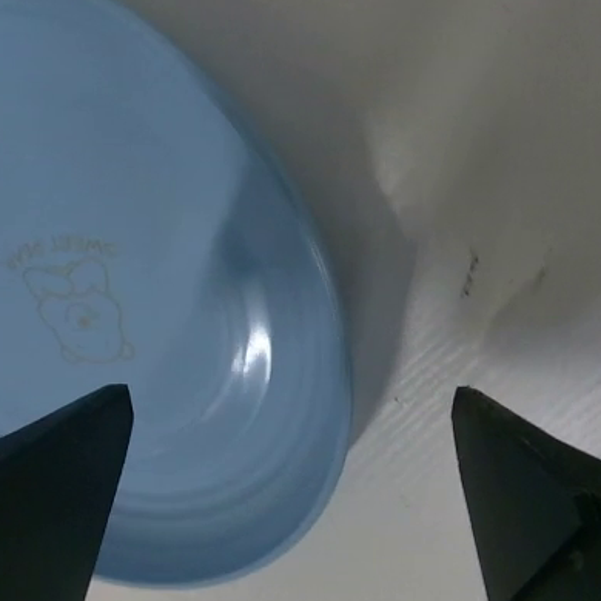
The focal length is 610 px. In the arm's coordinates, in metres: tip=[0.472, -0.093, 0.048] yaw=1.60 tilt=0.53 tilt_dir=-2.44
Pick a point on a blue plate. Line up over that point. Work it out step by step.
Blue plate: pixel (68, 299)
Spot straight below the gripper: (318, 361)
Offset right in the image ~ -0.086 m
Offset up in the image ~ 0.005 m
Image right, in the arm's axes = (cos(yaw), sin(yaw)) = (cos(1.60), sin(1.60)) = (-0.029, 1.000)
Image up, in the arm's axes = (-sin(yaw), cos(yaw)) = (-1.000, -0.029)
Move = offset right * image right + offset up * image up = -0.086 * (-0.029, 1.000) + 0.005 * (-1.000, -0.029) = (-0.003, -0.086) m
New position = tip + move = (0.472, -0.093) + (-0.003, -0.086) = (0.469, -0.179) m
Distance to move = sqrt((-0.003)**2 + (-0.086)**2) = 0.086 m
Already lined up (within 0.02 m)? 0.086 >= 0.02, so no
